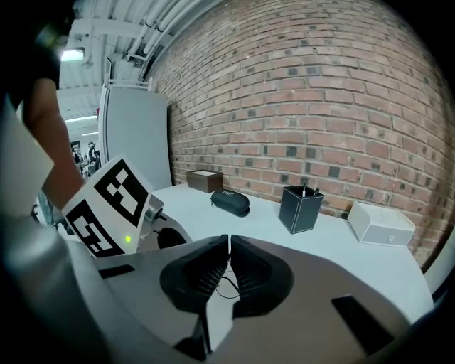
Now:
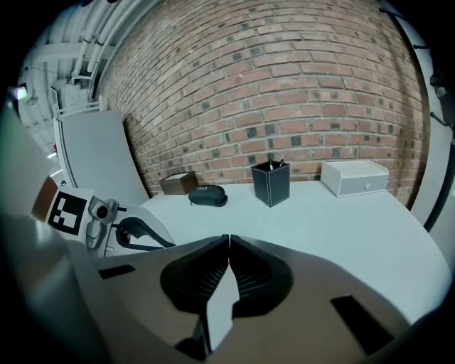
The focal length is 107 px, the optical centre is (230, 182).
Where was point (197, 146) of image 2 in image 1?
[233, 150]
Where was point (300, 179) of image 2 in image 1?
[327, 212]
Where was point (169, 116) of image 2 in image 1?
[213, 114]
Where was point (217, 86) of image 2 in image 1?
[267, 96]
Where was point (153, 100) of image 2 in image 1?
[201, 95]
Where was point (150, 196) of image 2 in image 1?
[173, 183]
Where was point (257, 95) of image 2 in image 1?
[306, 115]
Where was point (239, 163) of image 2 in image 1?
[270, 179]
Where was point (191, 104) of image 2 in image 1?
[237, 108]
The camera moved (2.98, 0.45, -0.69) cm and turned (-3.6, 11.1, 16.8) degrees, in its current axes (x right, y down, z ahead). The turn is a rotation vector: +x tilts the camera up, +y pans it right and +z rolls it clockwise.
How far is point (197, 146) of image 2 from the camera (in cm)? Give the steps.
In image 1: (233, 150)
Lens distortion: small
Corrected for the turn = (233, 150) rotated by (3.6, -11.1, -16.8) degrees = (201, 145)
Disparity in x = 201 - 197 = 4 px, too small to triangulate
Depth by eye ≈ 54.2 cm
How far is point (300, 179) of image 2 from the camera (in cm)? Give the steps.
In image 1: (327, 212)
Lens distortion: too large to triangulate
Depth by eye ≈ 43.7 cm
